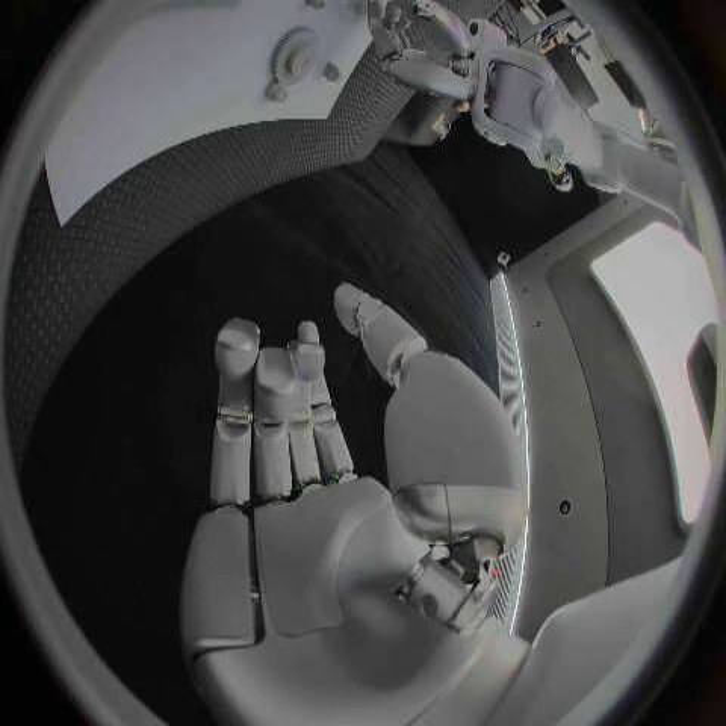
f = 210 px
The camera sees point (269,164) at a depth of 25.0 centimetres.
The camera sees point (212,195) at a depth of 19.3 centimetres.
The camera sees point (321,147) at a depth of 33.3 centimetres.
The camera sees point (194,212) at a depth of 18.2 centimetres.
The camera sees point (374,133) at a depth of 47.0 centimetres.
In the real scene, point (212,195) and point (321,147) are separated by 25.8 centimetres, point to point.
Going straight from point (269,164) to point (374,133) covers 41.9 centimetres.
